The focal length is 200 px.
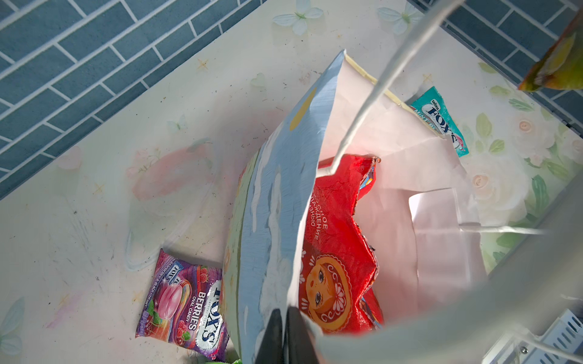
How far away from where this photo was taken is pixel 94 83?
1.326ft

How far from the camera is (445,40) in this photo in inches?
17.90

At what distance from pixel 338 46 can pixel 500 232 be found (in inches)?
18.62

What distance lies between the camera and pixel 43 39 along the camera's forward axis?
32.0cm

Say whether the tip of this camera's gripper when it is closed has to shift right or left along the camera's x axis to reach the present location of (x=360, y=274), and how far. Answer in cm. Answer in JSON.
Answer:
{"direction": "right", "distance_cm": 6.7}

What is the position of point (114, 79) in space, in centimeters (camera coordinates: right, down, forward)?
(-34.9, -23.3, 42.3)

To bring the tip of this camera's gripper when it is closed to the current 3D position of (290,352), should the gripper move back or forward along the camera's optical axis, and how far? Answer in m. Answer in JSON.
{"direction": "back", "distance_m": 0.025}

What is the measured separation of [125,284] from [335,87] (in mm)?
460

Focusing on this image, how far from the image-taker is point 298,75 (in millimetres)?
451

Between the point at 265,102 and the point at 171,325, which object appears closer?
the point at 171,325

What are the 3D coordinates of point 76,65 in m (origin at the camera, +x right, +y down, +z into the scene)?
(-0.372, -0.226, 0.367)

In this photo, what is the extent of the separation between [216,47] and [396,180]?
19.49 inches

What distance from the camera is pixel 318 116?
10.0 cm

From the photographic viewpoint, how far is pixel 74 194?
1.360ft

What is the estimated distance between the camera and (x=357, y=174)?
19.3cm

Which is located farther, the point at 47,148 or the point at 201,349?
the point at 47,148

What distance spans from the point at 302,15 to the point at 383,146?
0.474m

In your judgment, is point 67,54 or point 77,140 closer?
point 67,54

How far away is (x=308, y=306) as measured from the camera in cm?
19.1

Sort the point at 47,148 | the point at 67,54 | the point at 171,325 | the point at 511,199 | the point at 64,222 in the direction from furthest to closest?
1. the point at 47,148
2. the point at 64,222
3. the point at 511,199
4. the point at 67,54
5. the point at 171,325

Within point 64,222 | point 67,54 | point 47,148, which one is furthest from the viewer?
point 47,148

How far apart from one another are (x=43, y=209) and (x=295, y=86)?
22.29 inches

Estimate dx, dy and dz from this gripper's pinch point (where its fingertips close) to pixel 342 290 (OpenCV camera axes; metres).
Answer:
(0.052, 0.024, 0.085)

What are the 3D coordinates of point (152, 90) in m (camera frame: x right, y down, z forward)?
(-0.293, -0.228, 0.457)

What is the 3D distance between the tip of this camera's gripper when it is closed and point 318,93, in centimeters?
10.4

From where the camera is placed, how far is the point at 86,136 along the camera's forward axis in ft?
1.443

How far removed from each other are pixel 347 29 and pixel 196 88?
368mm
